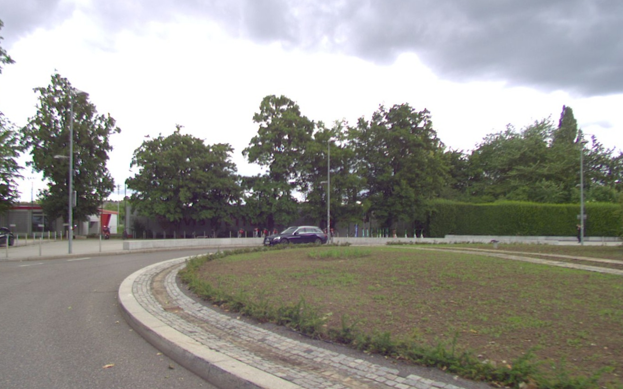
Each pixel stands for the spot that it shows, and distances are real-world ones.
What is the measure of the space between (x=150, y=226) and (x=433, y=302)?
158ft

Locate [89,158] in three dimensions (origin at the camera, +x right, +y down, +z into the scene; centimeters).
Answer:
(-2415, -390, 4874)

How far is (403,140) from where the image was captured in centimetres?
5346

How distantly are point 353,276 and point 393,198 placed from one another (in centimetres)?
4016

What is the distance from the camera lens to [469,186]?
65.5 meters

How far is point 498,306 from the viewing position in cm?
671

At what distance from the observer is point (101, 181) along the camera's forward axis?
1830 inches

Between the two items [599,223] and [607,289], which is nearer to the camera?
[607,289]

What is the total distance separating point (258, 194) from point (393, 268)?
39409mm

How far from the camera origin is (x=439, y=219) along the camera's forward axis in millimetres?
51235

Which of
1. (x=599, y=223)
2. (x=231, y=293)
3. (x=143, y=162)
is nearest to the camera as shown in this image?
(x=231, y=293)

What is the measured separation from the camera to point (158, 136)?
48230 millimetres

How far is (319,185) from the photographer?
48.9 metres

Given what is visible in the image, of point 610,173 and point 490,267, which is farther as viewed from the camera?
point 610,173

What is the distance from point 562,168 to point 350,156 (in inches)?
1099

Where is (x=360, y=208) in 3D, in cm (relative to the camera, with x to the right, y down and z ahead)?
(487, 138, 4868)

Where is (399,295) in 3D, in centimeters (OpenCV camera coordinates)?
(139, 156, 758)

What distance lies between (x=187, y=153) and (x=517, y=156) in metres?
38.3

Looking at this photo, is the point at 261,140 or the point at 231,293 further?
the point at 261,140

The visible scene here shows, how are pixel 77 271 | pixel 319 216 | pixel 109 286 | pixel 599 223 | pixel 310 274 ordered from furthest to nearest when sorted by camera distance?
pixel 599 223 → pixel 319 216 → pixel 77 271 → pixel 109 286 → pixel 310 274

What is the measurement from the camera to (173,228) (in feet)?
168

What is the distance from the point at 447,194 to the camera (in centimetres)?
6008

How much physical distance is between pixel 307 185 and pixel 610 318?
147 ft
